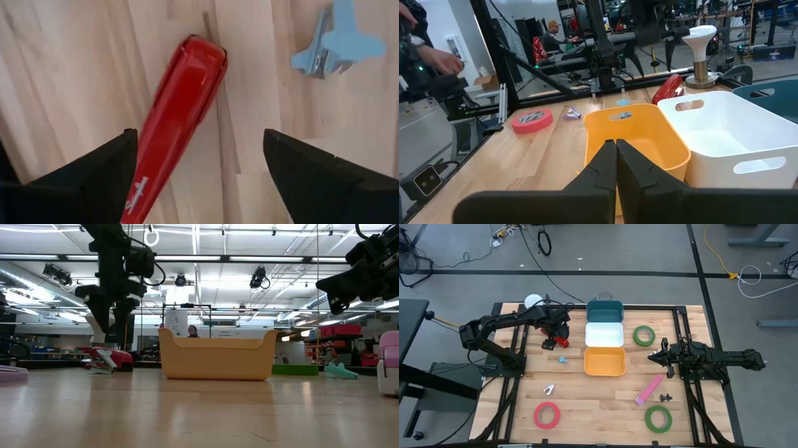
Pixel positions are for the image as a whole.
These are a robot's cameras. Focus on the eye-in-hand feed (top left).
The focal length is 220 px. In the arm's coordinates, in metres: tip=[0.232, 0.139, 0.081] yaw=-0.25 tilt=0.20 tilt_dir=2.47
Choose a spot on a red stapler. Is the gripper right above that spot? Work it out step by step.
Red stapler: pixel (175, 117)
Going straight down, the gripper lands at: (211, 106)
Error right in the picture ≈ -0.025 m
Error up in the picture ≈ -0.006 m
Picture right, in the arm's axes = (cos(yaw), sin(yaw)) = (cos(-0.25), sin(-0.25)) = (0.969, -0.247)
Picture up, in the arm's axes = (-sin(yaw), cos(yaw)) = (0.247, 0.969)
Move = error right × picture right + error up × picture up = -0.025 × (0.969, -0.247) + (-0.006) × (0.247, 0.969) = (-0.026, 0.000) m
Goal = tip + move = (0.232, 0.139) + (-0.026, 0.000) = (0.206, 0.139) m
Distance to move = √((-0.026)² + 0.000²) = 0.026 m
Lined up (within 0.02 m)? 0.026 ≥ 0.02, so no
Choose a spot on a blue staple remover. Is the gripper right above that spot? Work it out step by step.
Blue staple remover: pixel (336, 41)
Going straight down, the gripper lands at: (211, 106)
Error right in the picture ≈ 0.094 m
Error up in the picture ≈ 0.047 m
Picture right, in the arm's axes = (cos(yaw), sin(yaw)) = (cos(-0.25), sin(-0.25)) = (0.969, -0.247)
Picture up, in the arm's axes = (-sin(yaw), cos(yaw)) = (0.247, 0.969)
Move = error right × picture right + error up × picture up = 0.094 × (0.969, -0.247) + 0.047 × (0.247, 0.969) = (0.103, 0.022) m
Goal = tip + move = (0.232, 0.139) + (0.103, 0.022) = (0.335, 0.161) m
Distance to move = √(0.103² + 0.022²) = 0.105 m
Lined up (within 0.02 m)? 0.105 ≥ 0.02, so no
